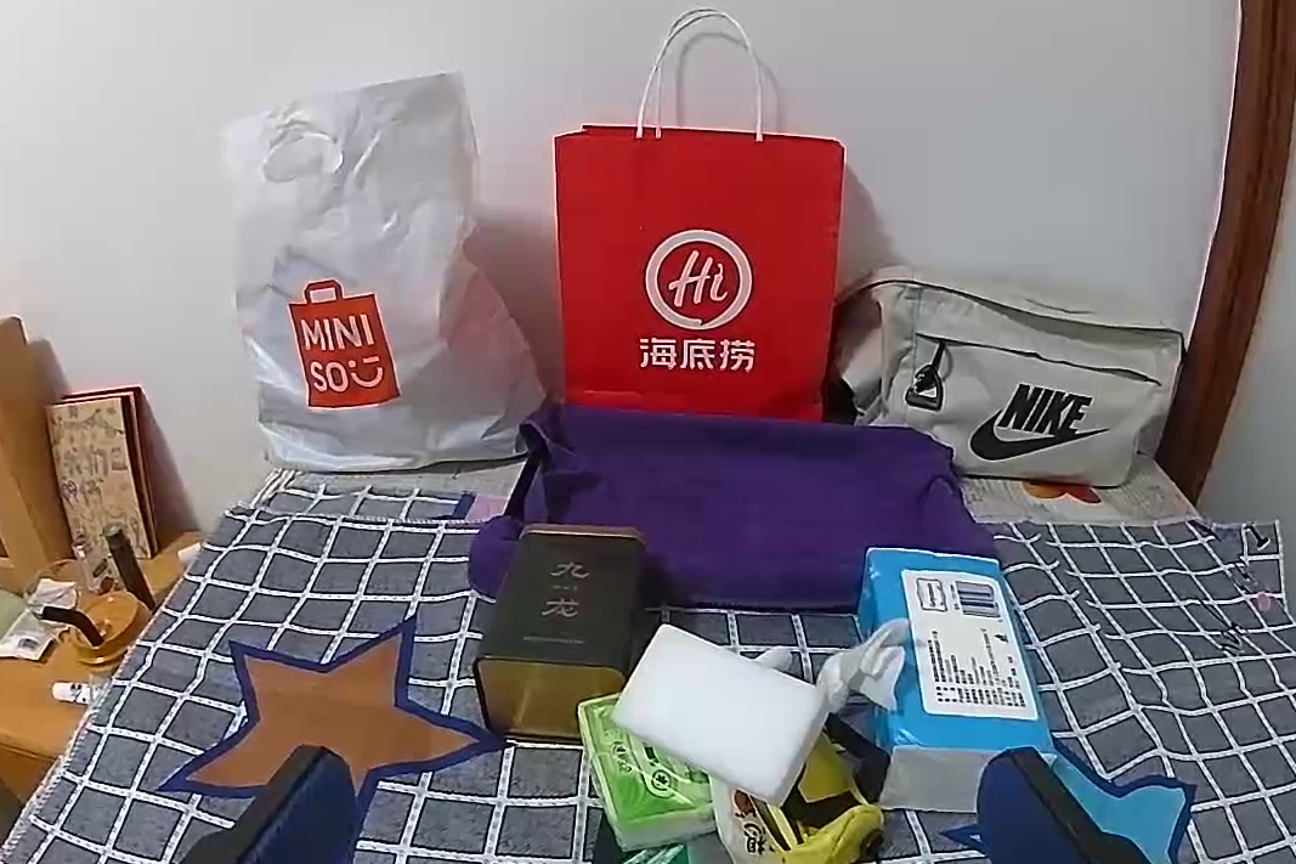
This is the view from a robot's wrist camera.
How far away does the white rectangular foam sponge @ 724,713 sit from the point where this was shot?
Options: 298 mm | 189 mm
298 mm
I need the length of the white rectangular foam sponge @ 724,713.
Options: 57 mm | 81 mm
81 mm
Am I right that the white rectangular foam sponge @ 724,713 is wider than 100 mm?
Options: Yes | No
No
